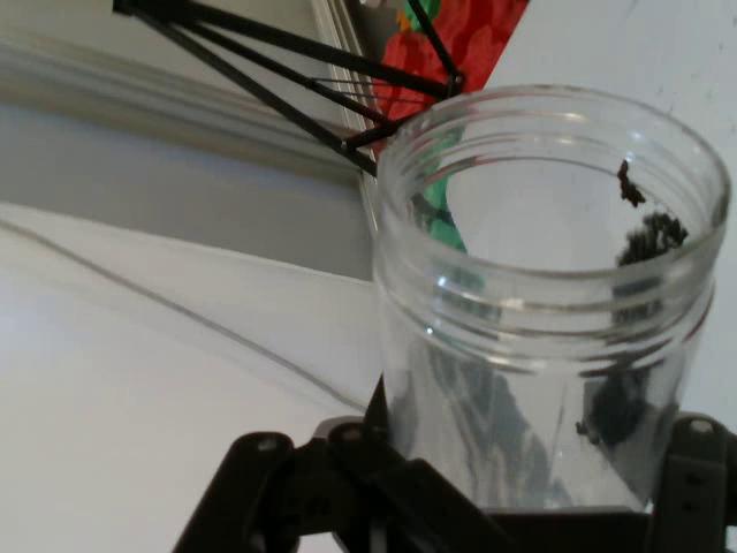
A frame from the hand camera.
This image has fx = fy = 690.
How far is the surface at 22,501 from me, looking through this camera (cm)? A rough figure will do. 60cm.
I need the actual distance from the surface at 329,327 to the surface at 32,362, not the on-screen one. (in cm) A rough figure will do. 35cm.
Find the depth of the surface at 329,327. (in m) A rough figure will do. 0.91m.
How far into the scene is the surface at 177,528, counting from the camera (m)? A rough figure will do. 0.64m.
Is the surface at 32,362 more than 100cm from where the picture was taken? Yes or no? No.
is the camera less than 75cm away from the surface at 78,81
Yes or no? No.
